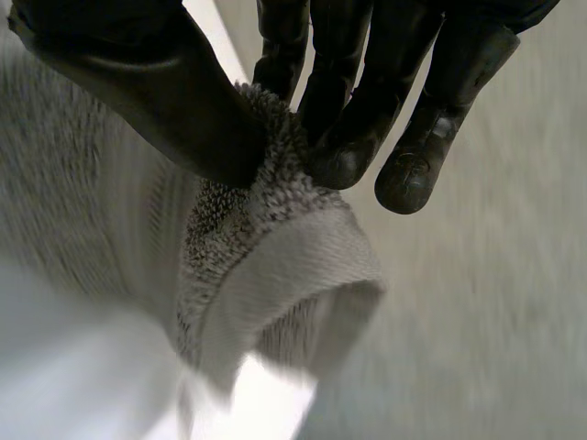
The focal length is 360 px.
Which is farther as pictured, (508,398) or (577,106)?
(508,398)

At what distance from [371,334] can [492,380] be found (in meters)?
0.196

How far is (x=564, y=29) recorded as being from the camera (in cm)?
43.4

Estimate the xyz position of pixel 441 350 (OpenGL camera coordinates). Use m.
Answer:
(0.246, -0.218, -0.584)

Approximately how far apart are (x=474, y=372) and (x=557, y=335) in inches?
5.19

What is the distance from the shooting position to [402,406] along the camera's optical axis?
0.636m

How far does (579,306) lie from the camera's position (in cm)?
49.2

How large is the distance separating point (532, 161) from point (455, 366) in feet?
1.106

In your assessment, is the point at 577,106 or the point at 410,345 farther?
the point at 410,345

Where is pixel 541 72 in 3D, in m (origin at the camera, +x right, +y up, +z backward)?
(0.317, 0.182, -0.452)

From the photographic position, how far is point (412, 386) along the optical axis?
0.616 meters

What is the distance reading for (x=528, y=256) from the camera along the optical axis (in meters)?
0.505

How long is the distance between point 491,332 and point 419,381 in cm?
14.9

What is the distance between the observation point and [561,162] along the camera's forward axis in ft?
1.522

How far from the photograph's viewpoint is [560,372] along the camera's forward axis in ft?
1.710

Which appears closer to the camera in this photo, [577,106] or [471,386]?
[577,106]

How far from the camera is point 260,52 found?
0.587 m

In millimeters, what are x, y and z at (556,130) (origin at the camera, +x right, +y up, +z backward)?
(341, 111, -459)

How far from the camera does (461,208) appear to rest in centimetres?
52.4

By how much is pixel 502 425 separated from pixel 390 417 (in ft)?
0.587

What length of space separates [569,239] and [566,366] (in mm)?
190
